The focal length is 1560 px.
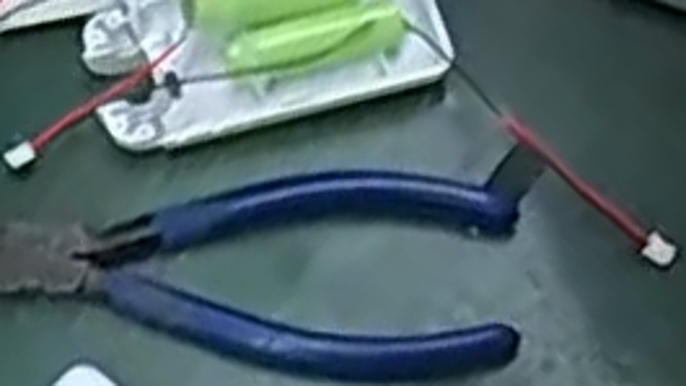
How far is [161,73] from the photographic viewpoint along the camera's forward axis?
0.430m

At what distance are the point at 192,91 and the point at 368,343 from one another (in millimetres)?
85

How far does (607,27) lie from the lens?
1.439 ft

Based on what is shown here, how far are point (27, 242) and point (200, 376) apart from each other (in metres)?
0.057

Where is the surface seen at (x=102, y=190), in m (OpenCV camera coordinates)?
(-0.065, -0.001, 0.417)

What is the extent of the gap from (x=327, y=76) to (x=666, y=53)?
3.79 inches

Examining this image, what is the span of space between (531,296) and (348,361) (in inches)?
2.04

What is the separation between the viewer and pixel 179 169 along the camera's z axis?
422mm

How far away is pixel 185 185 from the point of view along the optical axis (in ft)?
1.377

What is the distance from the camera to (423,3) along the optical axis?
16.78 inches

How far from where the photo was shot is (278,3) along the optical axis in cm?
42.1

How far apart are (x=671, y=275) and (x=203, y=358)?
12.5 cm

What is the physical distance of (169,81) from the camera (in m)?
0.429

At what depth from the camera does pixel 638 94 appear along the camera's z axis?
17.00 inches

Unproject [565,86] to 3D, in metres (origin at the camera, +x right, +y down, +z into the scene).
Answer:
(0.061, -0.029, 0.429)

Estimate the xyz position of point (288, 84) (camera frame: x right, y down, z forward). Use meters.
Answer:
(-0.015, -0.029, 0.419)

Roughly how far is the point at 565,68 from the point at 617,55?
0.016m

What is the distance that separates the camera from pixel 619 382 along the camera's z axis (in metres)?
0.400
